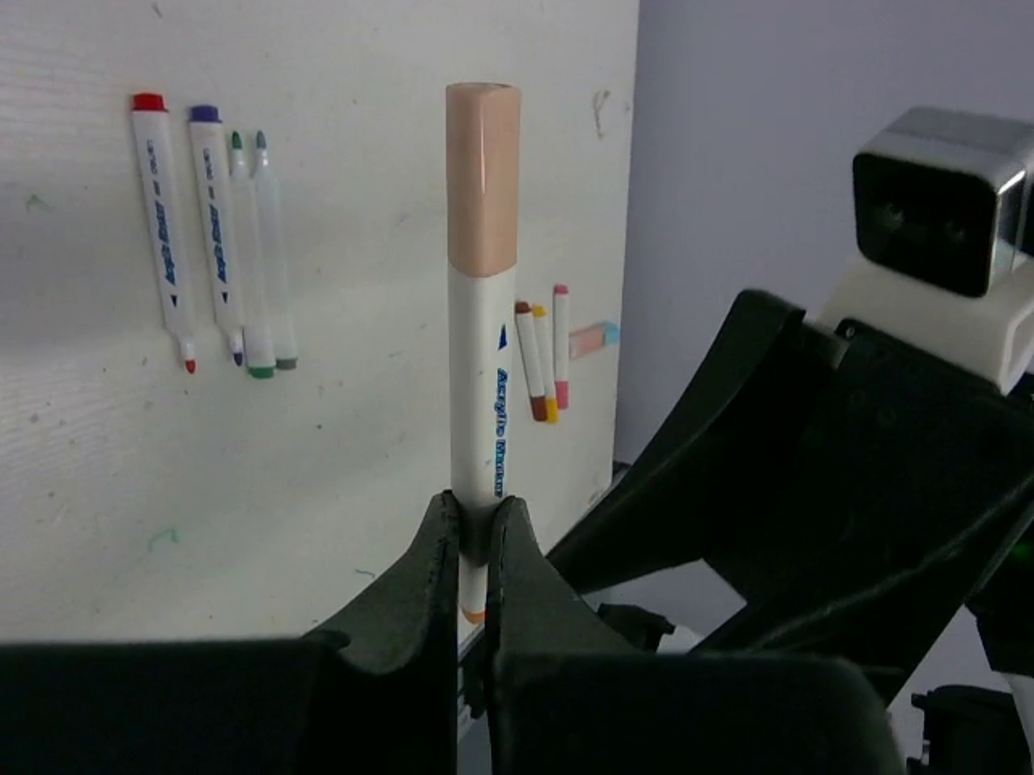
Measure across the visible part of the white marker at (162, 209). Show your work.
Real size ≈ 10.5 cm
Opposite edges: (147, 94), (182, 360)
Apparent size = √((182 − 147)² + (360 − 94)²) = 268 px
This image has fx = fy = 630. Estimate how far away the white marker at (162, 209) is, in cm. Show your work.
Distance from the camera = focal length × real size / apparent size = 630 × 10.5 / 268 = 24.7 cm
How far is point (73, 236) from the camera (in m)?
0.228
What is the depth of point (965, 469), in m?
0.161
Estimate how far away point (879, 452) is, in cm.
18.0
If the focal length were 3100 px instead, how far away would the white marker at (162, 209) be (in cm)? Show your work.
Distance from the camera = focal length × real size / apparent size = 3100 × 10.5 / 268 = 121.5 cm
